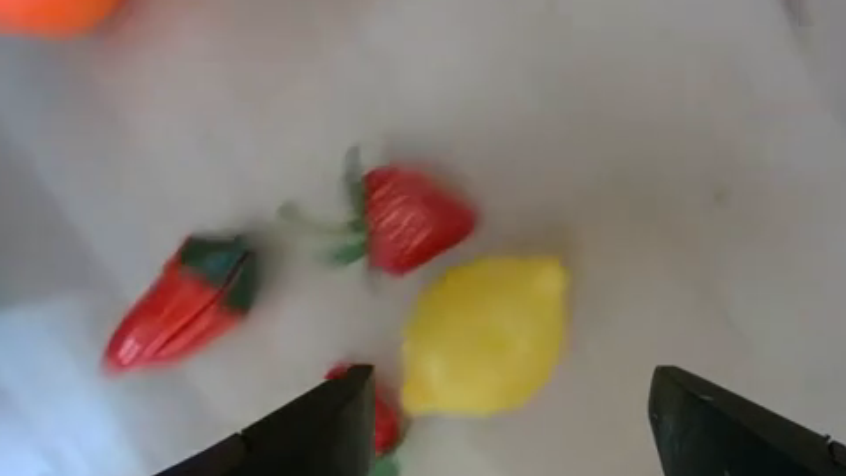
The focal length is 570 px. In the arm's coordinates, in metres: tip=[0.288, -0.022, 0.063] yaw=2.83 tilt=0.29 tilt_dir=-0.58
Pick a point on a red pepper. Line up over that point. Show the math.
Red pepper: at (196, 304)
Where the gripper would land: (549, 323)
Error right in the image ≈ -0.109 m
Error up in the image ≈ -0.003 m
Image right, in the arm's axes = (cos(yaw), sin(yaw)) = (cos(2.83), sin(2.83)) = (-0.952, 0.307)
Image up, in the arm's axes = (-sin(yaw), cos(yaw)) = (-0.307, -0.952)
Move = error right × image right + error up × image up = -0.109 × (-0.952, 0.307) + (-0.003) × (-0.307, -0.952) = (0.105, -0.031) m
Target = tip + move = (0.288, -0.022) + (0.105, -0.031) = (0.393, -0.053) m
Length of the move = √(0.105² + (-0.031)²) = 0.109 m
Lined up already (within 0.02 m)? 0.109 ≥ 0.02, so no
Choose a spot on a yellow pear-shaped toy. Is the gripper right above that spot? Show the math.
Yellow pear-shaped toy: at (485, 328)
Where the gripper would land: (549, 323)
Error right in the image ≈ -0.016 m
Error up in the image ≈ -0.001 m
Image right, in the arm's axes = (cos(yaw), sin(yaw)) = (cos(2.83), sin(2.83)) = (-0.952, 0.307)
Image up, in the arm's axes = (-sin(yaw), cos(yaw)) = (-0.307, -0.952)
Move = error right × image right + error up × image up = -0.016 × (-0.952, 0.307) + (-0.001) × (-0.307, -0.952) = (0.016, -0.004) m
Target = tip + move = (0.288, -0.022) + (0.016, -0.004) = (0.304, -0.026) m
Length of the move = √(0.016² + (-0.004)²) = 0.016 m
Lined up (within 0.02 m)? 0.016 < 0.02, so yes
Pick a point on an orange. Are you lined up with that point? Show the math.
Orange: at (23, 2)
Where the gripper would land: (549, 323)
Error right in the image ≈ -0.145 m
Error up in the image ≈ 0.084 m
Image right, in the arm's axes = (cos(yaw), sin(yaw)) = (cos(2.83), sin(2.83)) = (-0.952, 0.307)
Image up, in the arm's axes = (-sin(yaw), cos(yaw)) = (-0.307, -0.952)
Move = error right × image right + error up × image up = -0.145 × (-0.952, 0.307) + 0.084 × (-0.307, -0.952) = (0.112, -0.124) m
Target = tip + move = (0.288, -0.022) + (0.112, -0.124) = (0.400, -0.146) m
Length of the move = √(0.112² + (-0.124)²) = 0.167 m
Lined up (within 0.02 m)? 0.167 ≥ 0.02, so no
